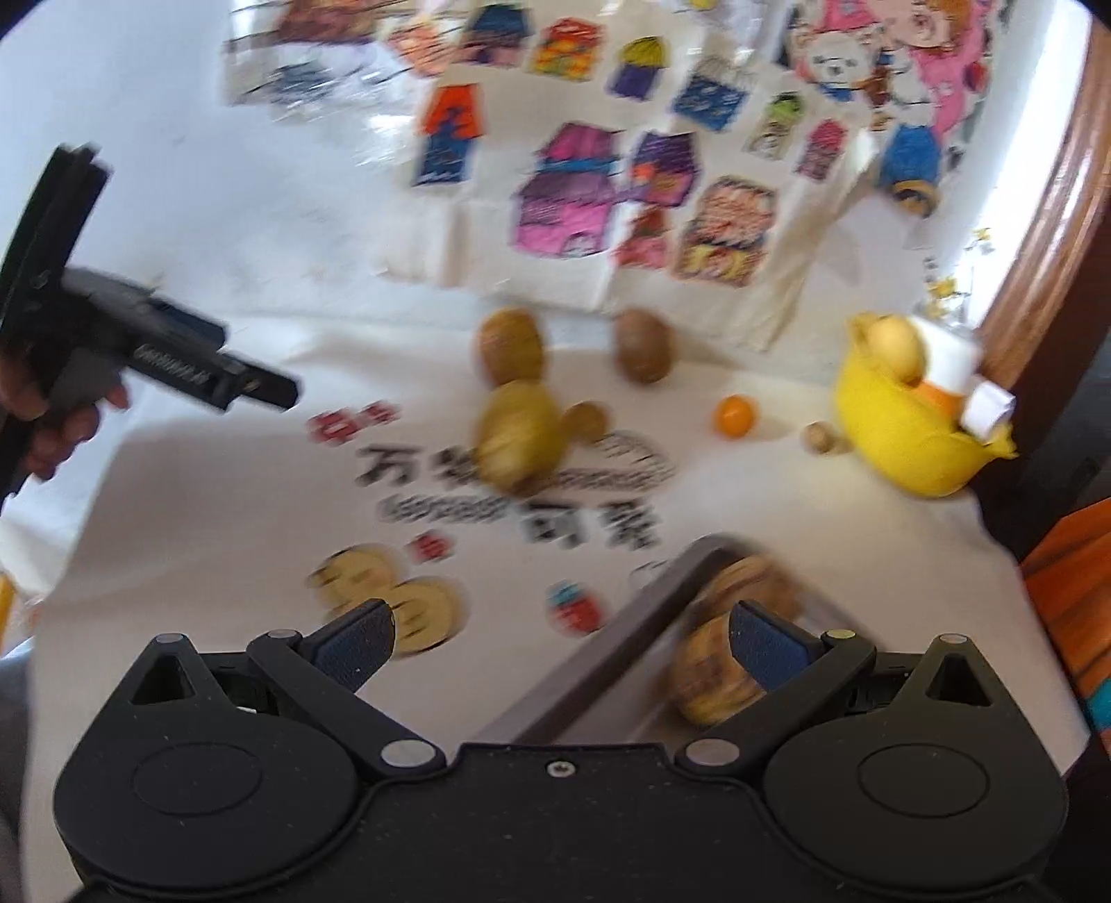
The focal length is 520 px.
Is the yellow bowl near (900,434) closer to the image's right edge than to its left edge?
Answer: yes
Someone directly in front of the camera, looking back at it, wants to face the yellow bowl near (900,434). Should they turn right or left?
Answer: left
